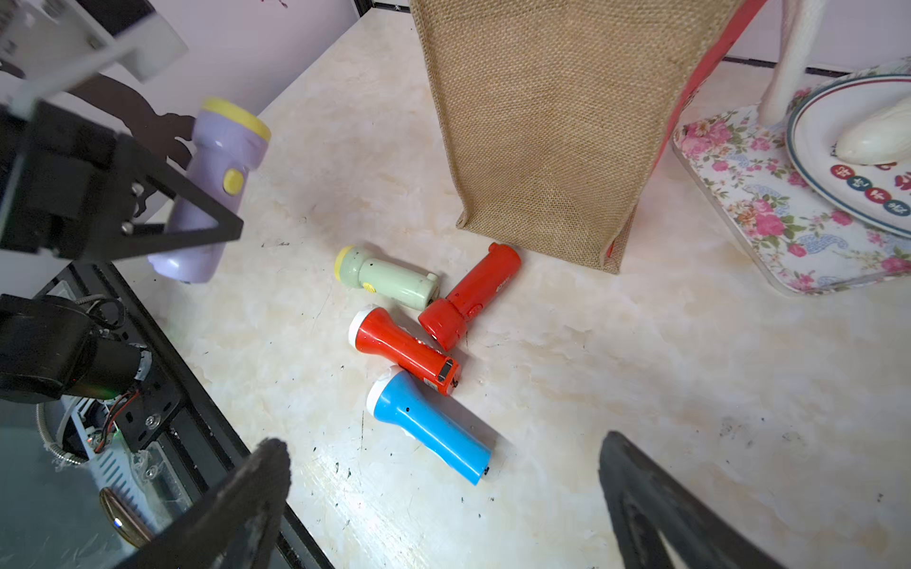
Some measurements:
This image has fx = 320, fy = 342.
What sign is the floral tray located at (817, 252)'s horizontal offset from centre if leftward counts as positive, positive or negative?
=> negative
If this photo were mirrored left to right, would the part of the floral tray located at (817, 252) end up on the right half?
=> no
